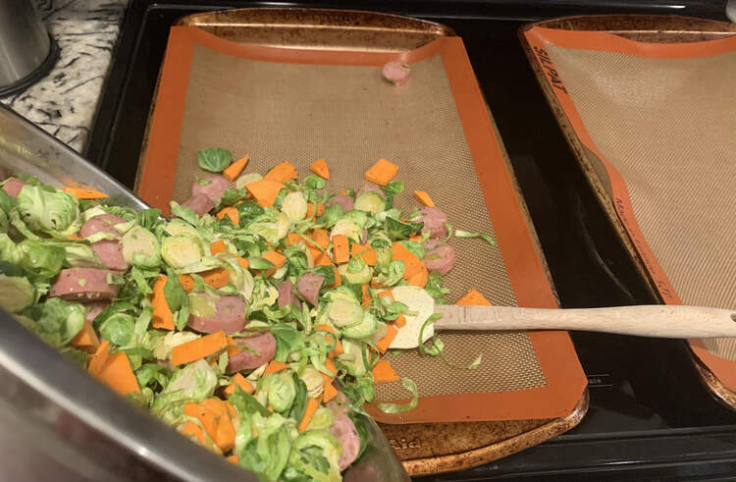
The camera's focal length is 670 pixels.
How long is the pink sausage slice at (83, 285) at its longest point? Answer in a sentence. I'd say 3.5 cm.
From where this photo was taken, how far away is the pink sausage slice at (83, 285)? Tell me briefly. Somewhere near 35.2 cm.
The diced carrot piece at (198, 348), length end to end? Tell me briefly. About 3.1 cm.
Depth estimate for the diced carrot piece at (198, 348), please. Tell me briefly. About 35.9 cm.
